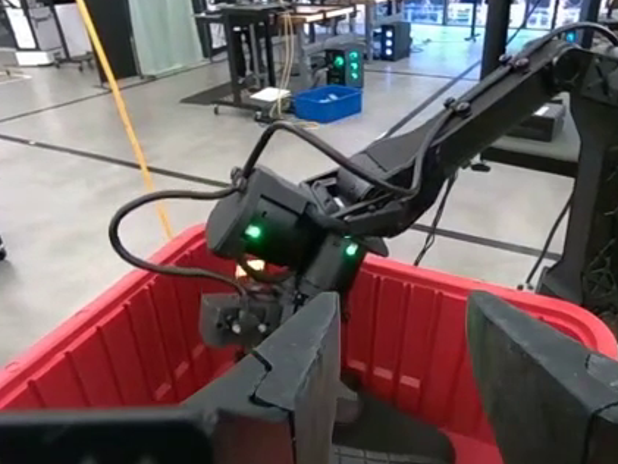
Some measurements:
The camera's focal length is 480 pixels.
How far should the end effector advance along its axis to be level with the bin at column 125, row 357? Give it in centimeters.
About 27.5 centimeters.
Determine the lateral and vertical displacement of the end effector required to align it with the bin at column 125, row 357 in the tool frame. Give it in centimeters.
23.0 centimeters to the left, then 21.3 centimeters down.
